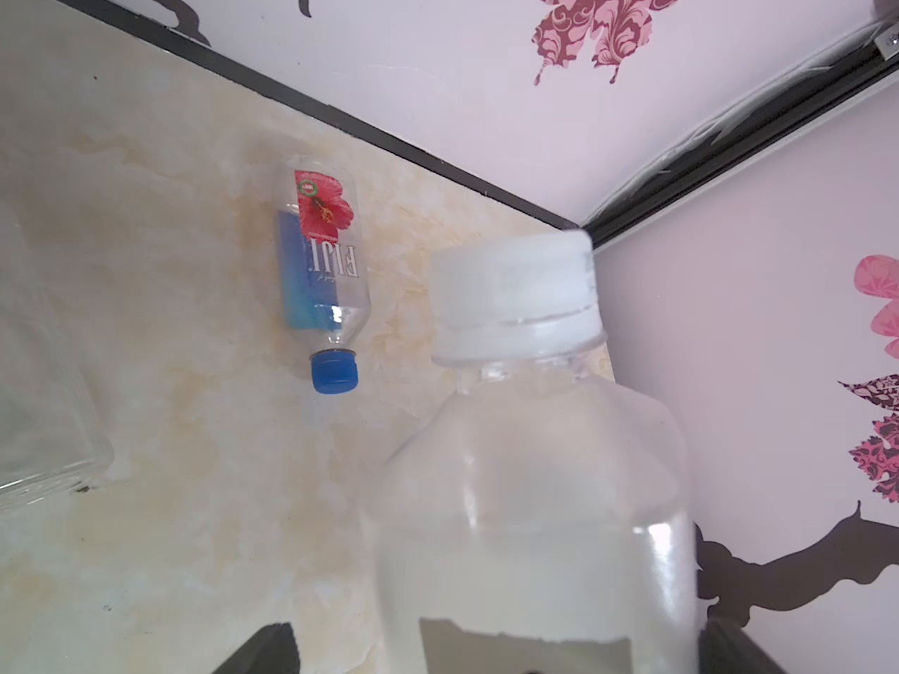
Question: To measure how far the blue-labelled bottle seen at column 327, row 306 is from the gripper, holding the tape's zero end at the blue-labelled bottle seen at column 327, row 306, which way would the tape run as seen from the camera, right or left? Answer in JSON.
Answer: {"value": "right"}

Question: Which way, right or left in the camera's view, would the white cap seen at column 524, row 321 move if kicked on the side turned away from the blue-labelled bottle seen at column 327, row 306? Answer in JSON.
Answer: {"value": "left"}

Question: Which object has less sideways clearance from the picture's left border, the red flower seen at column 323, row 209 or the white cap seen at column 524, row 321? Answer in JSON.
Answer: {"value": "the red flower"}

Question: If a ripple spread out evenly in all directions from the camera, which object would it pass first, the blue-labelled bottle seen at column 327, row 306 or the white cap seen at column 524, row 321? Answer in JSON.
Answer: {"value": "the white cap"}

